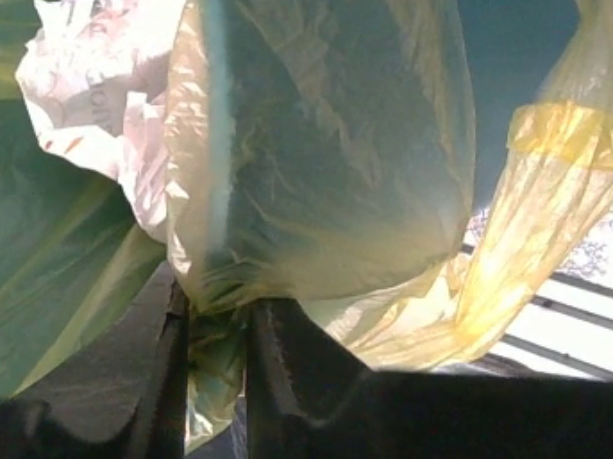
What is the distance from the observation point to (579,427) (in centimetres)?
3.6

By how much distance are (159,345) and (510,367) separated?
352 mm

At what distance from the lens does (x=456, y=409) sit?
36 mm

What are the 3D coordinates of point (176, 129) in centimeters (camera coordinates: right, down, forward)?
(-2.3, -1.8, 12.1)

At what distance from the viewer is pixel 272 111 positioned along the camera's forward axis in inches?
4.94

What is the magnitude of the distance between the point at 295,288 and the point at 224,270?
0.02 metres

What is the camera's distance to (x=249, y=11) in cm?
11.9

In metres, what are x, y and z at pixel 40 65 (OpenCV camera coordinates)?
(-0.091, -0.056, 0.226)

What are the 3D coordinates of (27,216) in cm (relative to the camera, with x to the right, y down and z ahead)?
(-11.7, -0.5, 28.0)

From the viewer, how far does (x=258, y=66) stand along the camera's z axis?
122 millimetres

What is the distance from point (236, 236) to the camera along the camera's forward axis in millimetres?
125

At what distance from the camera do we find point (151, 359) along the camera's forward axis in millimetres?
89

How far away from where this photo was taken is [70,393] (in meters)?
0.08

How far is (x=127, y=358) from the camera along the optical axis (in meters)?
0.09

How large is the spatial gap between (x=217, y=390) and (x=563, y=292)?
30.0cm
